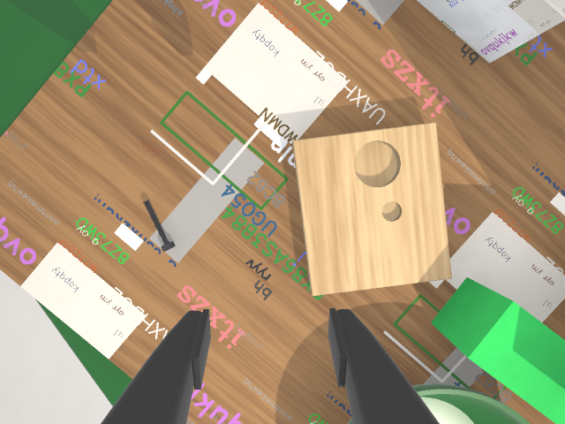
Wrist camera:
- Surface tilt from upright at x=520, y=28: 0°
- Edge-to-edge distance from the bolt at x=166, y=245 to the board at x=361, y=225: 2.9in
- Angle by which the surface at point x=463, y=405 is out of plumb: 41°
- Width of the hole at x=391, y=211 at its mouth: 0.4in
